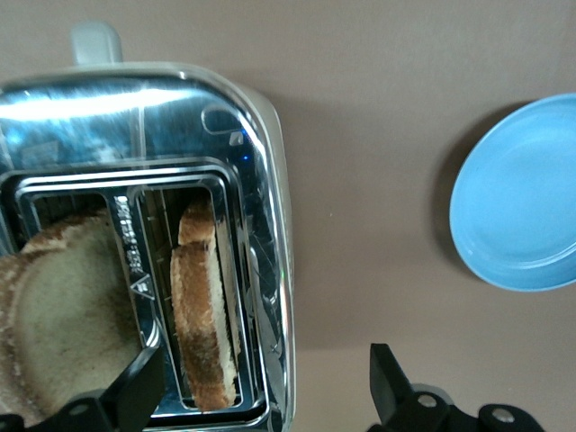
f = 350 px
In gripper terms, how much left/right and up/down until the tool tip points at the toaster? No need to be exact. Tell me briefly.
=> The move is 0.07 m left and 0.10 m up.
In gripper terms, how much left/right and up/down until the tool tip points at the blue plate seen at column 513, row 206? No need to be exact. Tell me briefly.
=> The move is 0.24 m right and 0.06 m up.
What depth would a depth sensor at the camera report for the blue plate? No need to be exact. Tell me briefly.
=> Its depth is about 0.36 m.
